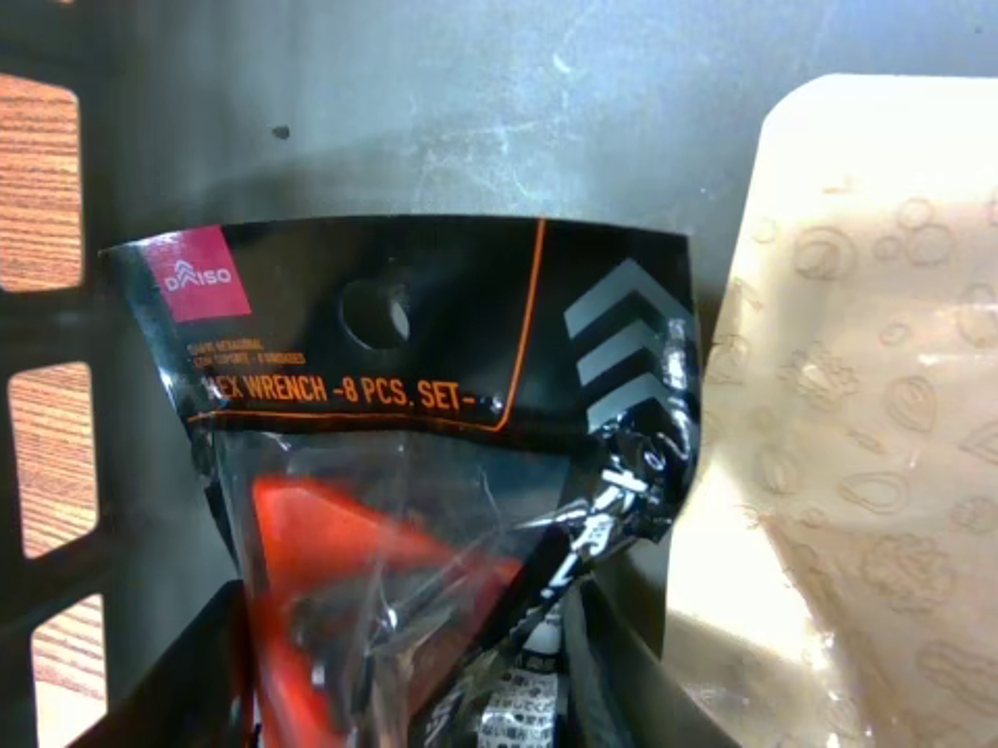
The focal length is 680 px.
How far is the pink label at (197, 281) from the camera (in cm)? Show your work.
Physical size ~ 1.1 cm
Edge pixels: (179, 233), (211, 316)
Size in pixels = sqrt((211 - 179)**2 + (316 - 233)**2) = 89 px
Distance = focal length * physical size / size in pixels = 680 * 1.1 / 89 = 8.4 cm
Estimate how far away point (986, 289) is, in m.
0.072
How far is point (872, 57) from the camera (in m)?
0.075
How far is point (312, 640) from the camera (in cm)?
7.4
